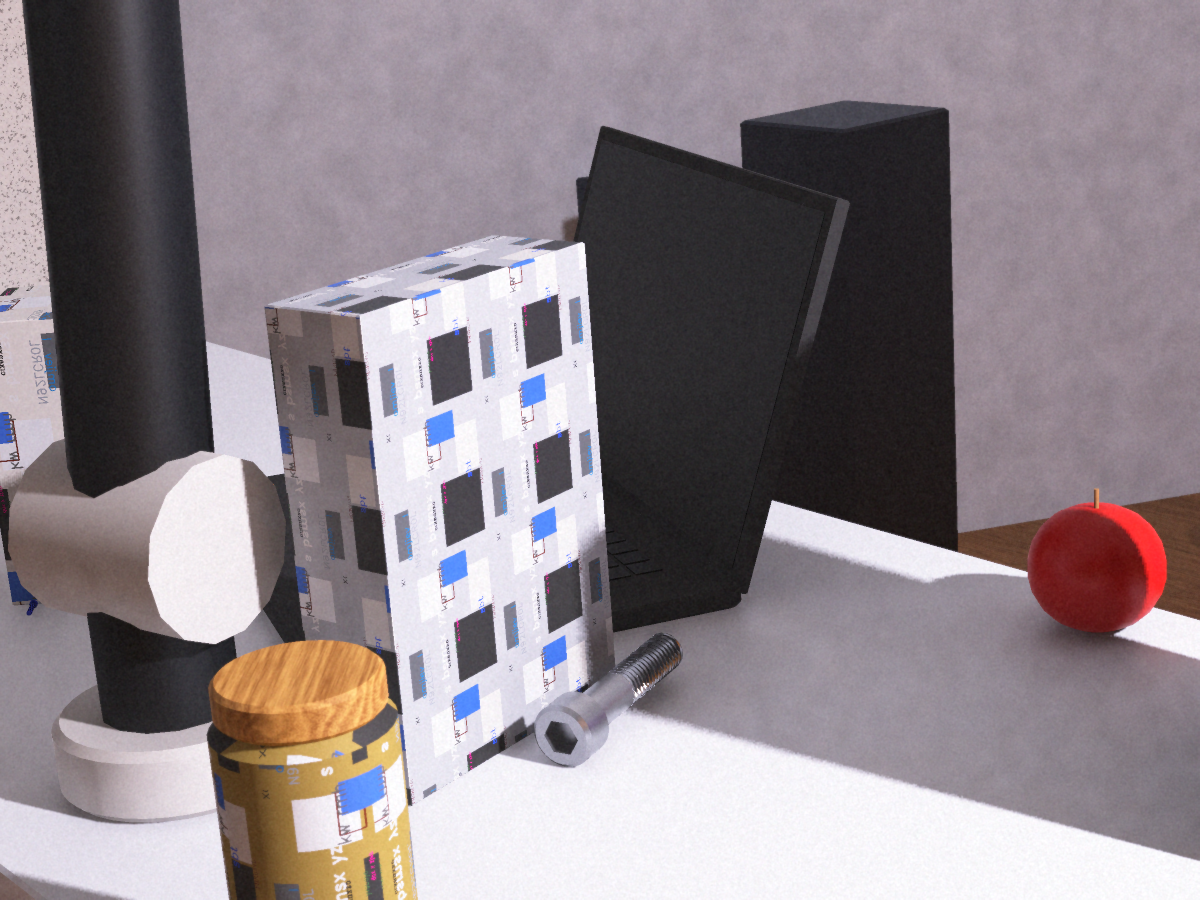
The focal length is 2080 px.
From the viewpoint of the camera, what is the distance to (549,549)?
99.5 centimetres

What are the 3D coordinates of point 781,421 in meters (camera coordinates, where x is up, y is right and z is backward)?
(0.015, 0.098, -1.121)

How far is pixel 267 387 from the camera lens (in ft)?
5.485

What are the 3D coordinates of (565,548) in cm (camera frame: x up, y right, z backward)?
(-4.8, -1.7, -100.5)

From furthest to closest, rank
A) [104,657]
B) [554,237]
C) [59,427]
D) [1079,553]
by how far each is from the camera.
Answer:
1. [554,237]
2. [59,427]
3. [1079,553]
4. [104,657]

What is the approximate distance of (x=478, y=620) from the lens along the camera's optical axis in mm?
958

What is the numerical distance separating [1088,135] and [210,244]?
5.014ft

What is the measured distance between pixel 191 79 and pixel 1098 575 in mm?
2409

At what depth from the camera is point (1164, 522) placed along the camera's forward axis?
375.3 centimetres

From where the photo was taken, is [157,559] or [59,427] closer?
[157,559]

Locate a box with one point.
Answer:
[450,488]

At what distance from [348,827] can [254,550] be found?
24.3cm

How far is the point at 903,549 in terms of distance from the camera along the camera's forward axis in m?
1.211

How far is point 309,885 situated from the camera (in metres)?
0.731

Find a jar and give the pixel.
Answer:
[310,776]

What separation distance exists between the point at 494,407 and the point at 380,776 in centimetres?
25.4

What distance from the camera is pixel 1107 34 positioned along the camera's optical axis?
3.596 metres

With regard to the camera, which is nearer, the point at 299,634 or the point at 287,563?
the point at 299,634

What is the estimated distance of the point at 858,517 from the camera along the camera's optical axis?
2.618 m
